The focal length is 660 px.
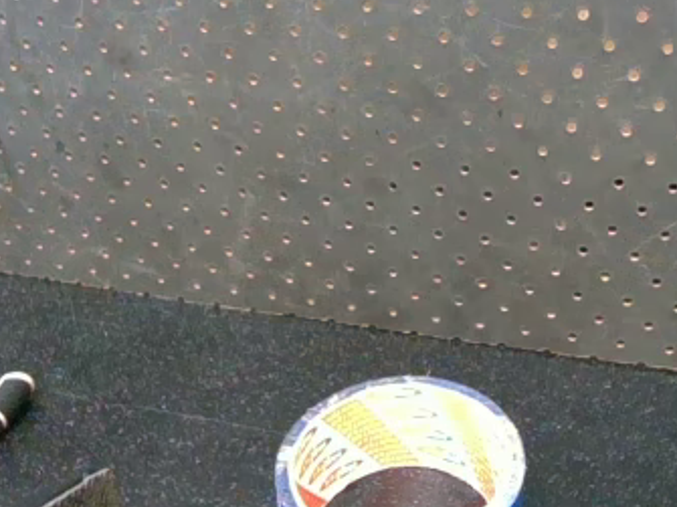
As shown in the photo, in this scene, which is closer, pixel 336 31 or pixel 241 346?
pixel 336 31

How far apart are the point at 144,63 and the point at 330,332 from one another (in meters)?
0.18

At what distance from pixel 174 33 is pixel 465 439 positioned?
0.850 feet

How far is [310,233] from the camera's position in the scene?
38.8 centimetres

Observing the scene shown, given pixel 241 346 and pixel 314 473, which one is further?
pixel 241 346

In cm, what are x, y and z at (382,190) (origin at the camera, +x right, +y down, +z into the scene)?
(2.5, -3.4, 36.0)

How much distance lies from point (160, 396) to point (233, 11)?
0.670 ft

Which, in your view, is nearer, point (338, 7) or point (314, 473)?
point (314, 473)

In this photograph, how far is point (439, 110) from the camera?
0.33 m

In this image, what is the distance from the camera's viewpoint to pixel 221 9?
354 mm

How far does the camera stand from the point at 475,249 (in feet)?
1.16

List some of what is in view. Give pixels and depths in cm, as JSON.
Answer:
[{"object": "tape roll", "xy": [399, 501], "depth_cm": 28.3}]

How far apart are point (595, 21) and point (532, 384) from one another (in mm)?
183

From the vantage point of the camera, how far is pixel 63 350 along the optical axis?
0.41m

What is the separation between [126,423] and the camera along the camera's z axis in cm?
34.6

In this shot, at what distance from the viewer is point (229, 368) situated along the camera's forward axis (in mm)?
377

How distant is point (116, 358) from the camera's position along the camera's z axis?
15.58 inches

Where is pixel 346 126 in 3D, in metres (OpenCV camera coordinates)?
(0.005, -0.067, 0.354)
